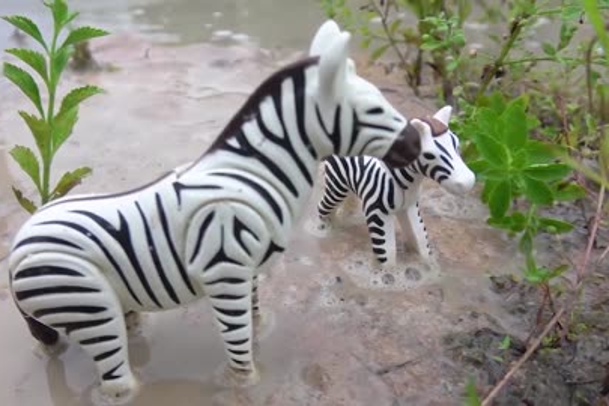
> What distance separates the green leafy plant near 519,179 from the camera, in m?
0.334
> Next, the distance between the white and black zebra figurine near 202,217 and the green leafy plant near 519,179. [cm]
10.2
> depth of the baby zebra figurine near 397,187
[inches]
14.8
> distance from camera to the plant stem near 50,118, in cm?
37.2
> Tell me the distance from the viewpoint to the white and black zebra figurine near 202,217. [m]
0.312
